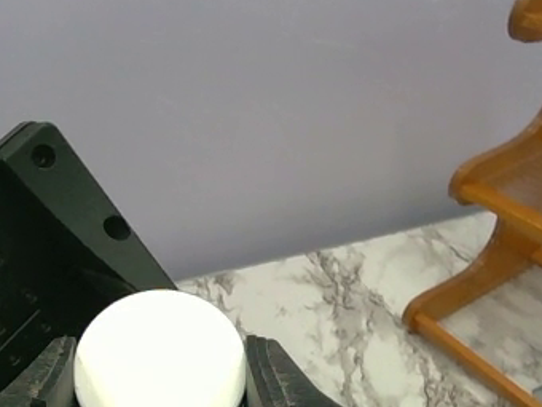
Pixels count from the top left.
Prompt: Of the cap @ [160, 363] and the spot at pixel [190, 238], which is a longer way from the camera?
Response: The spot at pixel [190, 238].

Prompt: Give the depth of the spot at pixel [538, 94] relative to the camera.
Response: It's 78.6 centimeters away.

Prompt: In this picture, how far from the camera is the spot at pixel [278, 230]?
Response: I'd say 78.2 centimeters.

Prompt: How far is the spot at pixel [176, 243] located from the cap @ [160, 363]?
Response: Estimated: 62.4 centimeters.

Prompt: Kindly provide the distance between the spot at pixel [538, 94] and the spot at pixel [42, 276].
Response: 71.1 centimeters

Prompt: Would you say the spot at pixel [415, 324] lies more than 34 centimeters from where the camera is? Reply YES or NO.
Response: YES

